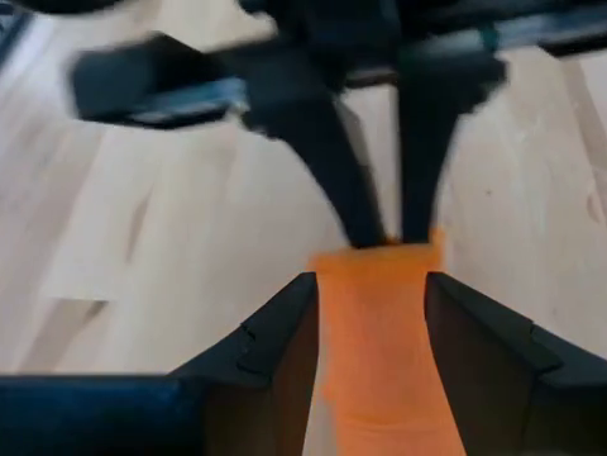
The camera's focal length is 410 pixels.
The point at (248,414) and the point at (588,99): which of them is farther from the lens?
point at (588,99)
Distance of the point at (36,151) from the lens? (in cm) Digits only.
27.2
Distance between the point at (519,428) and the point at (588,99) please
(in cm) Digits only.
27.9
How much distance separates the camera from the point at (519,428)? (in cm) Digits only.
6.1
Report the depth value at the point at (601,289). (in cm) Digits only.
19.6
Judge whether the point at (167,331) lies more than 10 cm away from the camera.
yes
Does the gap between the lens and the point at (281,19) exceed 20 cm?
no
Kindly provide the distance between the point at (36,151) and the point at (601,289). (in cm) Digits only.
34.0
